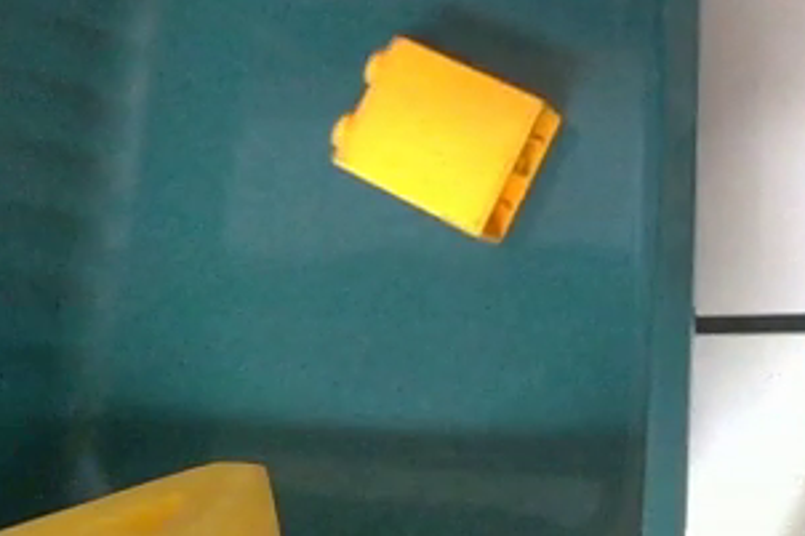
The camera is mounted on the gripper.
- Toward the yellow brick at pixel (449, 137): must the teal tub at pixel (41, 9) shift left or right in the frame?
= right
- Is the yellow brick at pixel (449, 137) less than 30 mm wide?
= no
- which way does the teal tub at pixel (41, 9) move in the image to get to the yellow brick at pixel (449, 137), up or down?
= down
